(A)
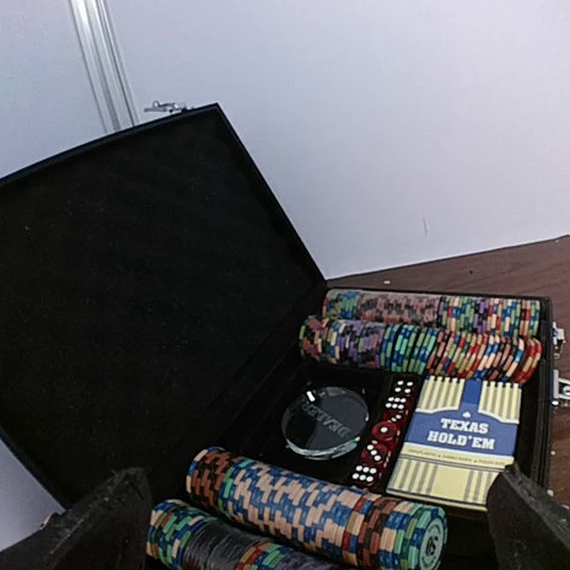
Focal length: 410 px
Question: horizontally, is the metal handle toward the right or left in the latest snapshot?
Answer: right

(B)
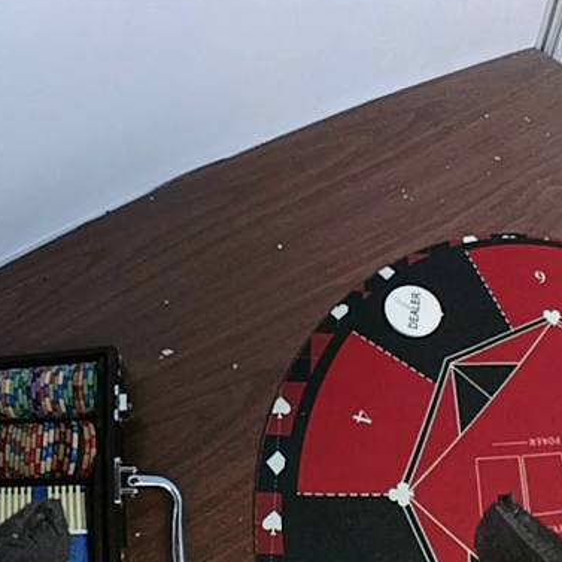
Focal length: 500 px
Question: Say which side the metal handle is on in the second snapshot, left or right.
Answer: left

